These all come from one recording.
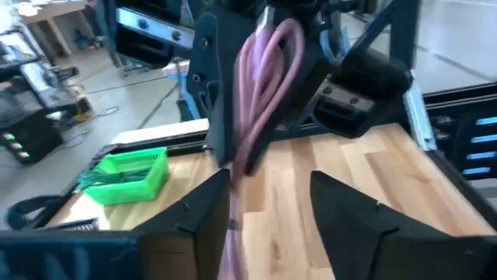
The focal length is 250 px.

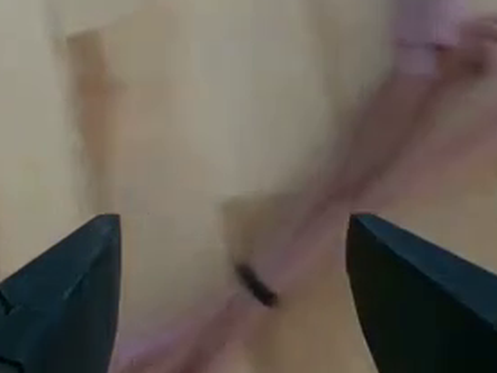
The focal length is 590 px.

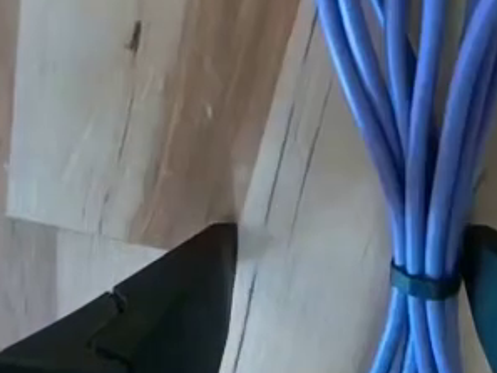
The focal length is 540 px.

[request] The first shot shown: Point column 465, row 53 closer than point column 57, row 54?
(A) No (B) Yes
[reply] B
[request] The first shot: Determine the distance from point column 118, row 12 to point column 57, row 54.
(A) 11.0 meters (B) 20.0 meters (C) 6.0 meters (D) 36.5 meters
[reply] C
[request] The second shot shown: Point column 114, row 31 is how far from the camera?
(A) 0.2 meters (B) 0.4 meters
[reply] A
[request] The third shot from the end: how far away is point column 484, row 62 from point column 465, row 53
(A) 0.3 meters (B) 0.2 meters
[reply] A
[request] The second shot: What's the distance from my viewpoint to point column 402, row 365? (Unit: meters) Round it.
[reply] 0.1 meters
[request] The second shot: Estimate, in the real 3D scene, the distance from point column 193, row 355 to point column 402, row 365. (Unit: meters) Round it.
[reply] 0.1 meters
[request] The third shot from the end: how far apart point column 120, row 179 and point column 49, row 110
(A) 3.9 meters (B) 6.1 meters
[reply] A
